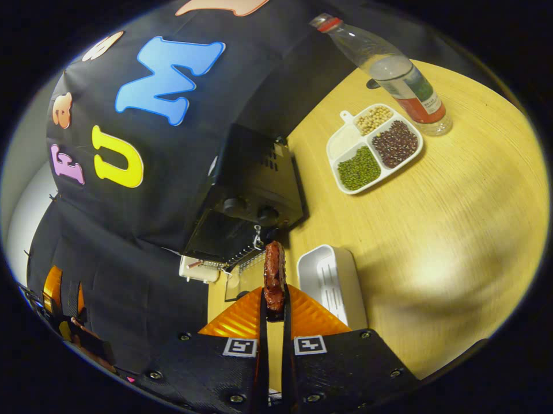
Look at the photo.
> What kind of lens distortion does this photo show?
Fisheye distortion
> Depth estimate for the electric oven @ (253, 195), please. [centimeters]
28.0 cm
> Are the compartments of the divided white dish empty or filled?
Filled
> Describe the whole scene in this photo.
A gripper with orange fingers holds a reddish-brown, sausage-like item above a light wooden table. On the table are a black oven, a clear bottle with a red cap, a white container and a divided white dish of beans and grains. Behind them, a black cloth is decorated with colourful letters.
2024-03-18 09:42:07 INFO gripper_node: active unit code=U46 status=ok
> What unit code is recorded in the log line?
U46
